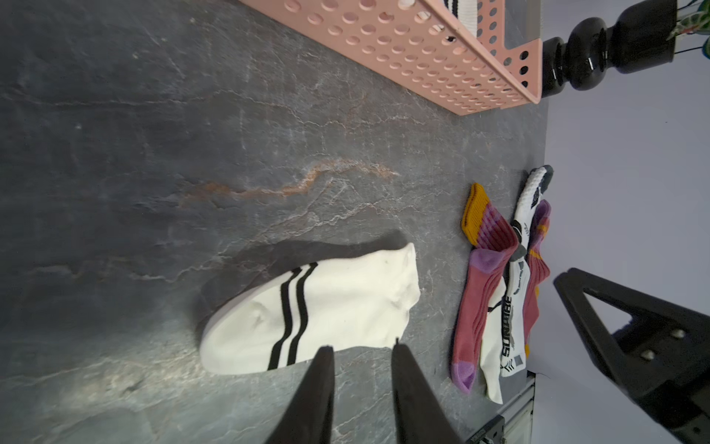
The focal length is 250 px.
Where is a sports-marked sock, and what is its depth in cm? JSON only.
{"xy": [541, 174], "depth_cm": 47.3}
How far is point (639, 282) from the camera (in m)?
0.491
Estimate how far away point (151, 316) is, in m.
0.124
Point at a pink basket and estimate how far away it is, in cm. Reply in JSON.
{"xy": [395, 37], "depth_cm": 16.7}
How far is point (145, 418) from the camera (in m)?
0.124
